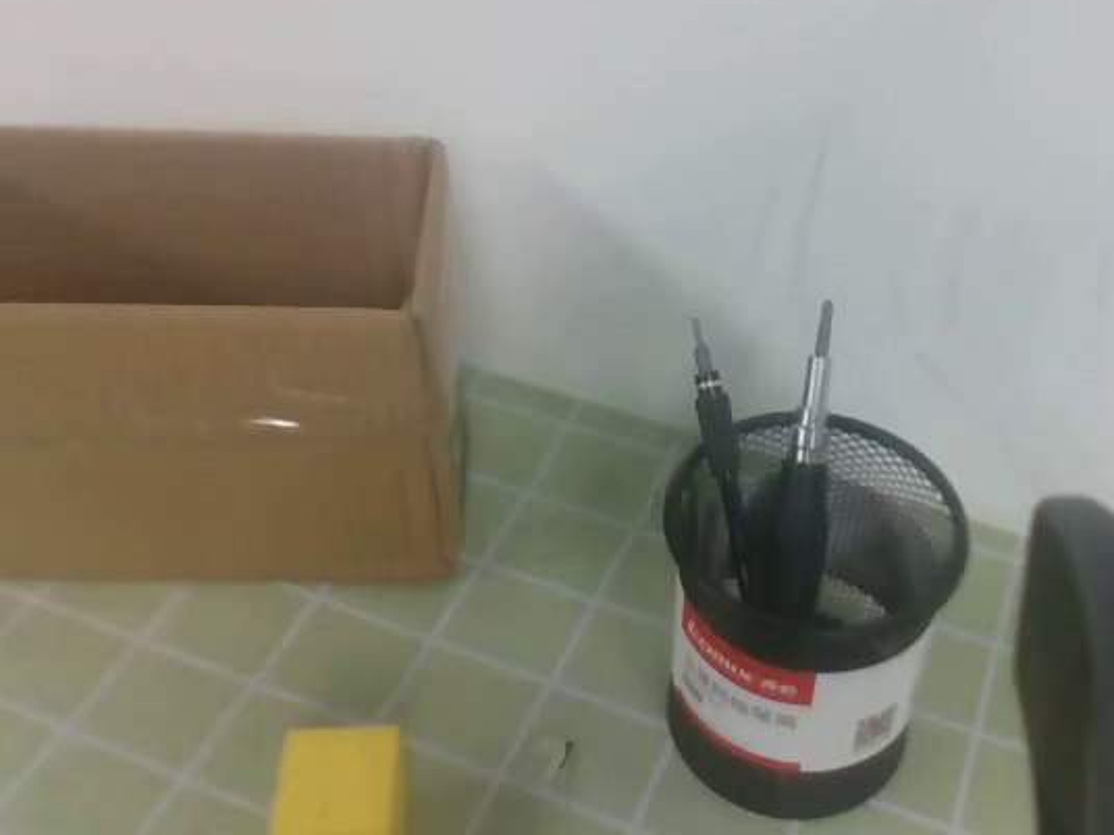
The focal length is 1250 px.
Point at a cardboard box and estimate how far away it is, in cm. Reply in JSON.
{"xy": [229, 366], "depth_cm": 48.9}
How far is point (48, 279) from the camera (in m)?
0.62
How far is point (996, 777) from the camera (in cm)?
49.5
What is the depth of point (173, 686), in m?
0.51
